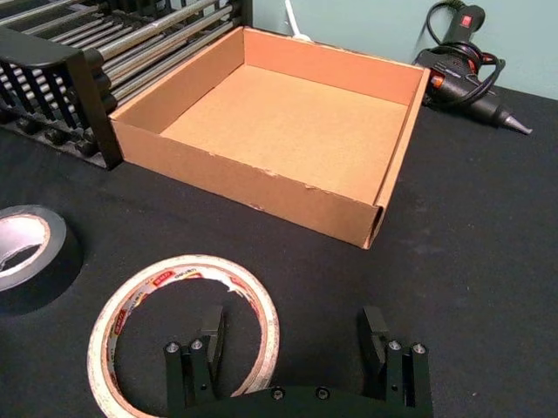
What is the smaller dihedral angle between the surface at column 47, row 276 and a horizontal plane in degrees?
90

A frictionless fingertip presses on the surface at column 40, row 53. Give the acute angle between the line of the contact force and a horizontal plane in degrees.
90

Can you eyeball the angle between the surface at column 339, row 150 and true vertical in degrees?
90

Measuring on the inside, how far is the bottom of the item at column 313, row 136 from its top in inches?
1.5

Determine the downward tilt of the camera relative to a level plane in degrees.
47

